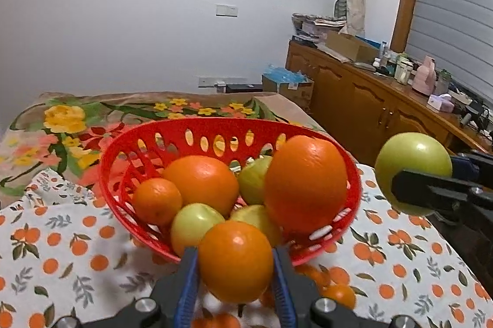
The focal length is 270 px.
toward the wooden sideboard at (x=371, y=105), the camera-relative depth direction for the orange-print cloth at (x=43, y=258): farther
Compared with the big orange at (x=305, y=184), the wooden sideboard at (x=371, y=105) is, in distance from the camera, farther.
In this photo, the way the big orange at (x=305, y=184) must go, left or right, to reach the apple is right.
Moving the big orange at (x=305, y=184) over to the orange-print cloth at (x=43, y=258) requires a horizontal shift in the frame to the left.
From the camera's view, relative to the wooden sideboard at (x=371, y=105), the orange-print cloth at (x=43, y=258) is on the left.
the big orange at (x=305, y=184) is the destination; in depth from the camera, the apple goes farther
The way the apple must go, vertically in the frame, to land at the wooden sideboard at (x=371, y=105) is up.
